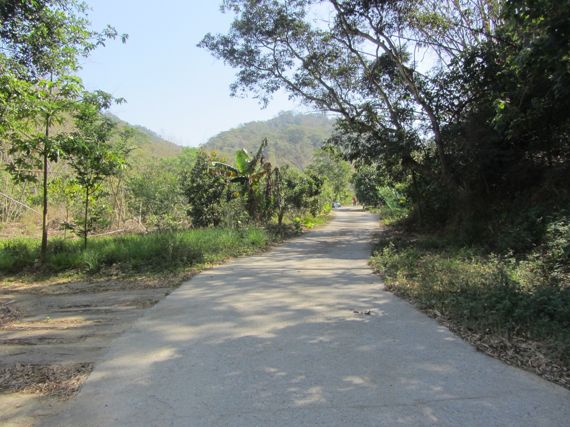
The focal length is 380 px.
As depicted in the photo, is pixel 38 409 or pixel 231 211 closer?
pixel 38 409

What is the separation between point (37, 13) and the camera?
8.81m

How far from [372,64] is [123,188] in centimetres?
1524

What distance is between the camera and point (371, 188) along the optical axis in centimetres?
3941

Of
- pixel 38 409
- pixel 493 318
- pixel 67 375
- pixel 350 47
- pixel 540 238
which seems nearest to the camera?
pixel 38 409

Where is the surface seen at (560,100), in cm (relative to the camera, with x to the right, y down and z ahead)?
(727, -298, 991)

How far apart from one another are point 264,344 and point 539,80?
8.45m

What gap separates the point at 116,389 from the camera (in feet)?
11.6

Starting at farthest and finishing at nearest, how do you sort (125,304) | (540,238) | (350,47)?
(350,47) → (540,238) → (125,304)

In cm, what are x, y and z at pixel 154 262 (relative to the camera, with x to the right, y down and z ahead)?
(-347, 129, 1000)

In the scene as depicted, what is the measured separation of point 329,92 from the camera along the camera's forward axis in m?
17.2

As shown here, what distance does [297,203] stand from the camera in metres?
19.5

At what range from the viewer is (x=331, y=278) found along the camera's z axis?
8.44 meters

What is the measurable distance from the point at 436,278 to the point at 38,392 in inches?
249

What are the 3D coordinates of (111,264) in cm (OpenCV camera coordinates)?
(-465, 137, 1010)

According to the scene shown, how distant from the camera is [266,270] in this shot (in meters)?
9.38

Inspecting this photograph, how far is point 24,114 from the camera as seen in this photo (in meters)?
8.46

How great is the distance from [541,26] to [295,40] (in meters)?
11.7

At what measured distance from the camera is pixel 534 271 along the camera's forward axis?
283 inches

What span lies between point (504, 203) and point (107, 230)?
17189mm

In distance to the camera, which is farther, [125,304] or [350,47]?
[350,47]

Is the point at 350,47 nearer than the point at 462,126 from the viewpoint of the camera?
No

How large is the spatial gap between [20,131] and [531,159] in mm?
14531
